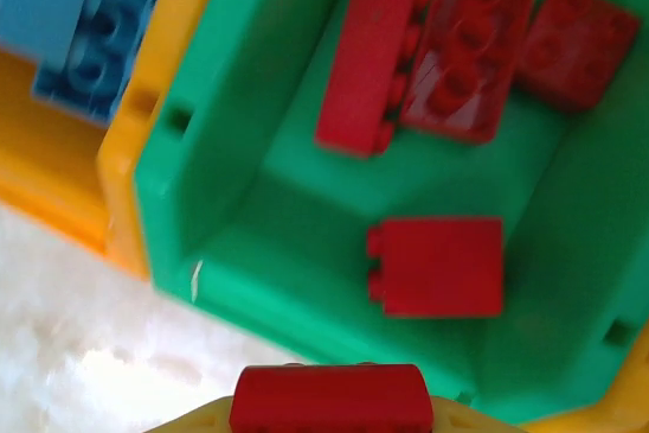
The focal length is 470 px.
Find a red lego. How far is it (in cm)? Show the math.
Pixel: (582, 36)
Edges: (532, 26), (615, 72)
Span in the image = √((615 − 532)² + (72 − 26)²) = 95 px
True span ≈ 3.1 cm
Depth = focal length × true span ÷ span in the image = 470 × 3.1 ÷ 95 = 15.3 cm
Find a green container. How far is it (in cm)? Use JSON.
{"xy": [257, 216], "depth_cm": 18.2}
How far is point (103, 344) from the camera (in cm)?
19.8
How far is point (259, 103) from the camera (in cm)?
14.0
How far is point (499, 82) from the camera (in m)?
0.151
